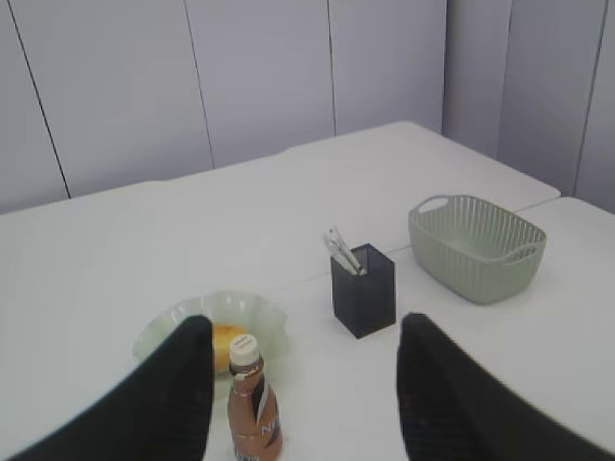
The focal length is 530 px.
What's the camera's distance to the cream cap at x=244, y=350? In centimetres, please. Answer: 54.5cm
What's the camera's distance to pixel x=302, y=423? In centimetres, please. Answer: 65.2cm
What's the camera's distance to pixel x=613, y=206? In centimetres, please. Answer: 122.5cm
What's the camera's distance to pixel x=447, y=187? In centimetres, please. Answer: 116.5cm
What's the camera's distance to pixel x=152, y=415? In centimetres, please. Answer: 7.9cm
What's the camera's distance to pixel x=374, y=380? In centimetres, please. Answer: 70.4cm
